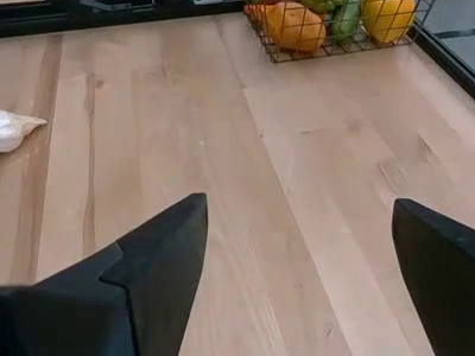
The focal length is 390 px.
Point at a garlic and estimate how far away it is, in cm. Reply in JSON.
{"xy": [2, 126], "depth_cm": 39.9}
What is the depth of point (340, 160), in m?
0.43
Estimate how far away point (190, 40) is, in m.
0.59
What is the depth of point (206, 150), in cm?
43.7
